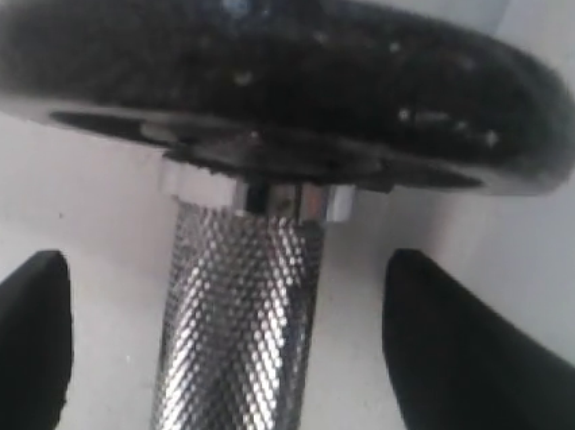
[request] how far from the dumbbell bar at (235,368) are the gripper tips right now
Report lengths in inches.
[reply] About 0.8 in.
